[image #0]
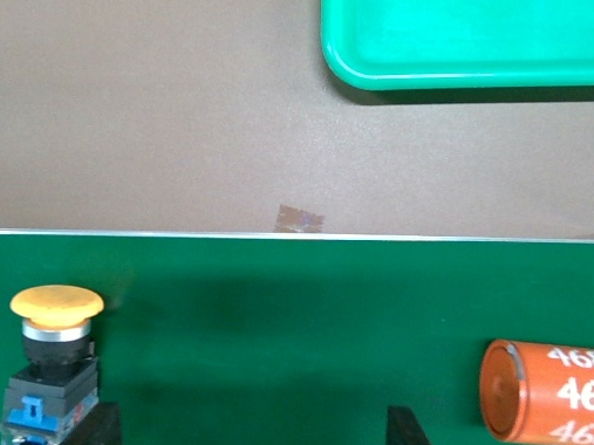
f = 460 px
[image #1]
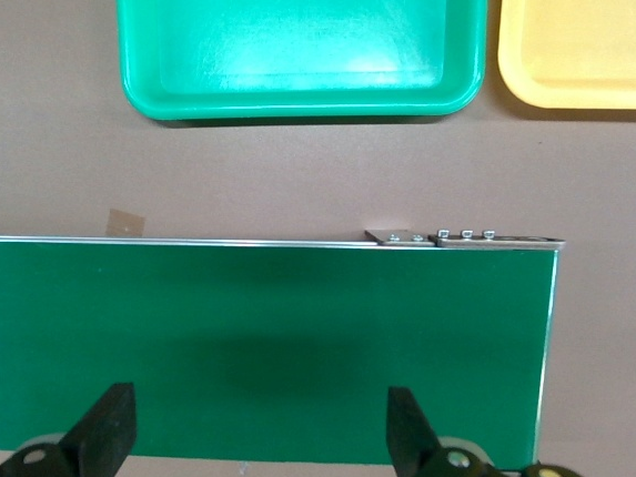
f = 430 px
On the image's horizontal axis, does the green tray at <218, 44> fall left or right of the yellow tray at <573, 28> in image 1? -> left
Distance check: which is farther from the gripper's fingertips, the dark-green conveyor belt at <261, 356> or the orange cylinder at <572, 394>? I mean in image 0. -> the orange cylinder
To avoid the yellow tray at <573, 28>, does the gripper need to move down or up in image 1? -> down
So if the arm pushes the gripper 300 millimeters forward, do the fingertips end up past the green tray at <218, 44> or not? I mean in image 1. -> yes
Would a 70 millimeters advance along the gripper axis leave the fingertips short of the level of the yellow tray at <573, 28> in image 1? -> yes
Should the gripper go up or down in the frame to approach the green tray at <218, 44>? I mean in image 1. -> up
